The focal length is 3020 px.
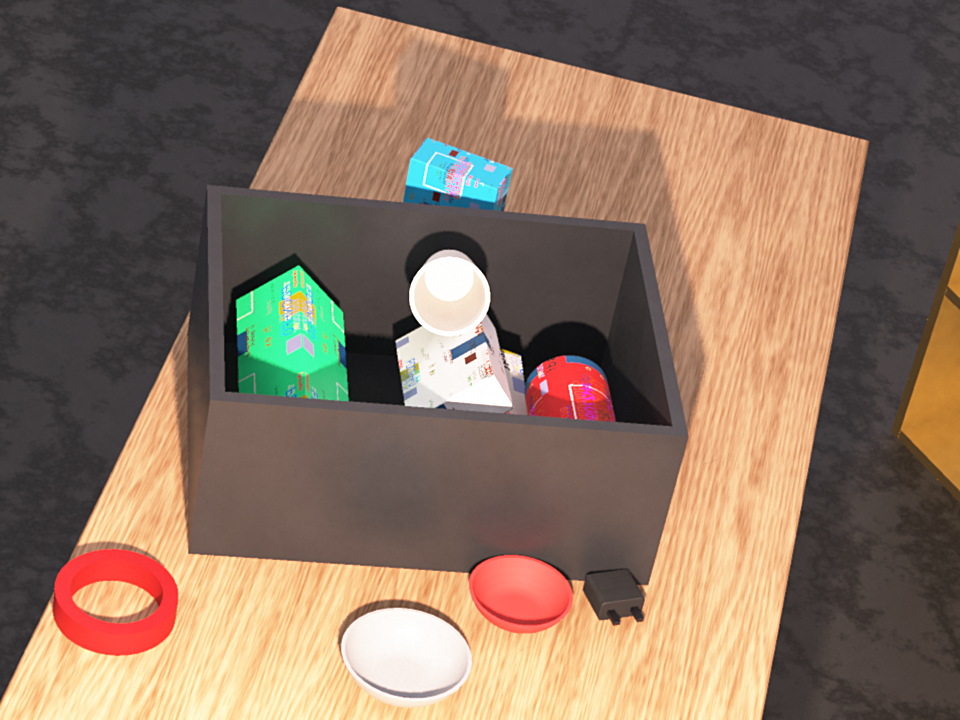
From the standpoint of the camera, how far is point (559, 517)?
256.1cm

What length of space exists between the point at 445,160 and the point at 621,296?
0.20 metres

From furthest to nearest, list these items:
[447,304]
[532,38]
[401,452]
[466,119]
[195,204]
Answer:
[532,38], [195,204], [466,119], [447,304], [401,452]

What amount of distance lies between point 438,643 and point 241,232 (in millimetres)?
444

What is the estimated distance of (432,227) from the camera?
271.7 centimetres

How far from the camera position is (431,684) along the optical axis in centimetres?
247.4

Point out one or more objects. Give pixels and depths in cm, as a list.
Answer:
- box (454, 370): 257.4 cm
- cup (449, 294): 270.8 cm

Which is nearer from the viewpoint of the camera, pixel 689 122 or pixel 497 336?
pixel 497 336

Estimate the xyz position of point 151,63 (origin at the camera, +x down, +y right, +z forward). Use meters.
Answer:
(-0.425, -0.471, 4.322)

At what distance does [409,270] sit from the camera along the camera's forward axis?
2.75 m

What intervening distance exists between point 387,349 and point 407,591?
1.037 feet

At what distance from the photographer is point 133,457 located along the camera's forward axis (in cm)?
264.0

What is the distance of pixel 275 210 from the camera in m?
2.69

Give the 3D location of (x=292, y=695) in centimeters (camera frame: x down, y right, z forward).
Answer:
(27.2, -15.2, 244.4)

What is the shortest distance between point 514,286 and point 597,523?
0.29 metres

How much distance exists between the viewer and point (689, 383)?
285.4cm

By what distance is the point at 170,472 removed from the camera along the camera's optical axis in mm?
2632

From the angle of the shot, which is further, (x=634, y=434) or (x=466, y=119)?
(x=466, y=119)
